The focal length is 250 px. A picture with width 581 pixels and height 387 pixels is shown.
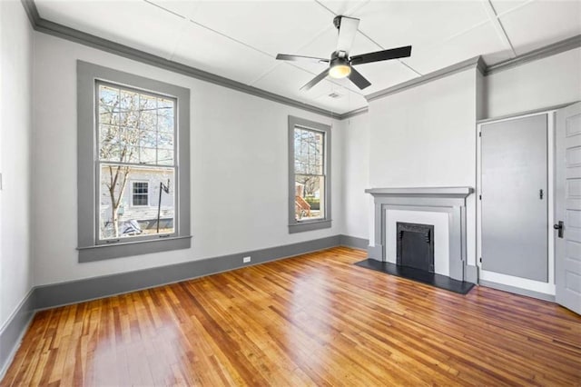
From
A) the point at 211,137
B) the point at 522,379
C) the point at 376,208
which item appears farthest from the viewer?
the point at 376,208

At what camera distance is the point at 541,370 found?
5.87ft

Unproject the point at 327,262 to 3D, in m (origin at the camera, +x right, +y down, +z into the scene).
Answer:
(0.68, 1.27, 4.57)

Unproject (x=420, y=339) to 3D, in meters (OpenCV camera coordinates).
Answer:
(1.14, 1.27, 2.15)

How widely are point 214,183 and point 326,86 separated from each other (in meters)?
2.52

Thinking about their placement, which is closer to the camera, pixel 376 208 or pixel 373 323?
pixel 373 323

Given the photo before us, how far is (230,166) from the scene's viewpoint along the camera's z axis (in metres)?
4.10

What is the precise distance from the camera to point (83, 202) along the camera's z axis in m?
2.87

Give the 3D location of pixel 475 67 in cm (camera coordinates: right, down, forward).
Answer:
(254, -173, 340)

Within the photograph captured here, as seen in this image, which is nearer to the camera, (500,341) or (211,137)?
(500,341)

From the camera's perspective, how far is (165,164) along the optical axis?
3504 mm

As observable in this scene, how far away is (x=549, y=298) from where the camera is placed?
9.53 feet

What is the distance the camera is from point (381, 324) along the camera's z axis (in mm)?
2398

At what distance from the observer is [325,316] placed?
101 inches

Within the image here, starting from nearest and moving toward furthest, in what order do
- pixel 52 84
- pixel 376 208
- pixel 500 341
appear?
pixel 500 341
pixel 52 84
pixel 376 208

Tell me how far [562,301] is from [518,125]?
2.10 metres

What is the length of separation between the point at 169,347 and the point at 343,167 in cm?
483

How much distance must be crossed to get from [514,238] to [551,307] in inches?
31.5

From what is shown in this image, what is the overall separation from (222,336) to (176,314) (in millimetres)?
713

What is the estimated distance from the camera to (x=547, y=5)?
2.41 metres

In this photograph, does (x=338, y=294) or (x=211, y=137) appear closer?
(x=338, y=294)

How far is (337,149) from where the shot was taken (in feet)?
19.2

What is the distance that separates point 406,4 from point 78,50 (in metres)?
3.60
